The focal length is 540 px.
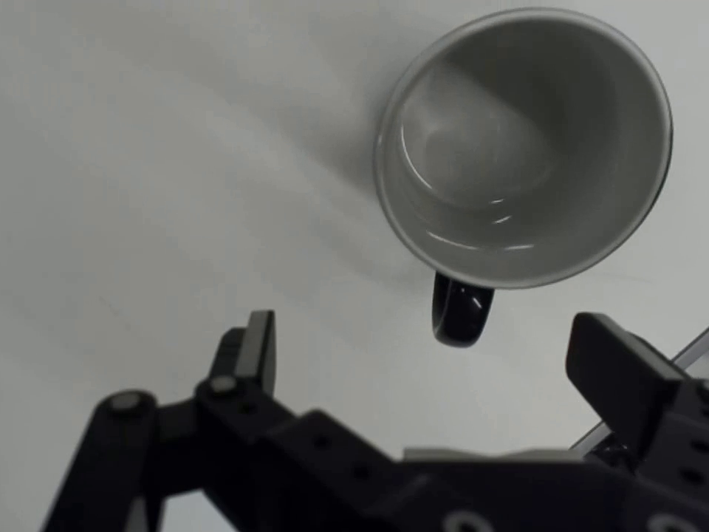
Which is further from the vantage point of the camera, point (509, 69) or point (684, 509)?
point (509, 69)

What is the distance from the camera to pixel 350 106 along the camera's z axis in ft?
0.861

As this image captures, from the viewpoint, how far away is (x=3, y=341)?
1.088 ft

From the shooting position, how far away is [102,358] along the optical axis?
329 millimetres

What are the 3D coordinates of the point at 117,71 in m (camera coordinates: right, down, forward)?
(-0.120, -0.098, 0.267)

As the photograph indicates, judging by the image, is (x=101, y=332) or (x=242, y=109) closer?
(x=242, y=109)

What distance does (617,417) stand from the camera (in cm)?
14.1

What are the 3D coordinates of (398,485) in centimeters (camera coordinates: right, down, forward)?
(0.6, 3.3, 8.1)

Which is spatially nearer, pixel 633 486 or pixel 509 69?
pixel 633 486

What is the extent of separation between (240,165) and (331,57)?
2.77 inches

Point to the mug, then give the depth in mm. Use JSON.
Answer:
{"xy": [533, 155], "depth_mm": 259}

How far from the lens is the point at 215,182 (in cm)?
28.2

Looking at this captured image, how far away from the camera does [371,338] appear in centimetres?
30.5

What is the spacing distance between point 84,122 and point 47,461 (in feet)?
0.789

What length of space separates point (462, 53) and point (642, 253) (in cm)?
13.1

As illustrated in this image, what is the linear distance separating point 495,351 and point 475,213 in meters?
0.083

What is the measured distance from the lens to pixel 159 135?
0.906 ft

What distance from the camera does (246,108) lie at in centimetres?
26.7
